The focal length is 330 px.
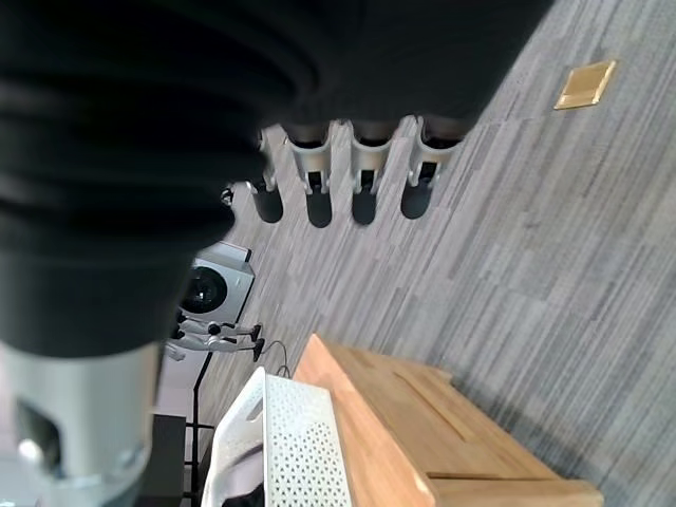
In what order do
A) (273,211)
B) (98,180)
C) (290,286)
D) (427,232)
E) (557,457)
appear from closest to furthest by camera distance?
(98,180) < (273,211) < (557,457) < (427,232) < (290,286)

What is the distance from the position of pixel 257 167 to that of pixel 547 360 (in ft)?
2.638

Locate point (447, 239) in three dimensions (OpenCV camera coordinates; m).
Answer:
(0.360, -0.088, 0.958)

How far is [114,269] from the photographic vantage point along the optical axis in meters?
0.058

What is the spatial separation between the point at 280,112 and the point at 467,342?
0.886 metres

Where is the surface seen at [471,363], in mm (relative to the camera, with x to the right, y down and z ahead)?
(367, 230, 820)

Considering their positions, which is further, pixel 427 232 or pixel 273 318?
pixel 273 318

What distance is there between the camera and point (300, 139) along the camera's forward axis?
0.131 metres

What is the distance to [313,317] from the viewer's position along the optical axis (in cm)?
165.9

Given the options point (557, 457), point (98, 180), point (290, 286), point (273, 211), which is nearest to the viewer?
point (98, 180)

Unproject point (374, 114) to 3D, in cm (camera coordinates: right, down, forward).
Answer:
(1.3, -3.8, 8.1)

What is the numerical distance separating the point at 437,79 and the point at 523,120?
3.117 feet

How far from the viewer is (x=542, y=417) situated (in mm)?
666

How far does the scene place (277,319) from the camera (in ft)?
6.989

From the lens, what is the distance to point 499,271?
0.804 m

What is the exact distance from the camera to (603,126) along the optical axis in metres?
0.685

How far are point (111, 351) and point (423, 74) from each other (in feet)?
0.277

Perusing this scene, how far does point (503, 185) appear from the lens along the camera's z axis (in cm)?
83.9

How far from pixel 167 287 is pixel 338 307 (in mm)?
1395

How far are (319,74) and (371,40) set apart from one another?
1.1 centimetres

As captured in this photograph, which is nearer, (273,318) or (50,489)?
(50,489)

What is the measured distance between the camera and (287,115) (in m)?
0.070

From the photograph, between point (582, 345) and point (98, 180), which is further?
point (582, 345)
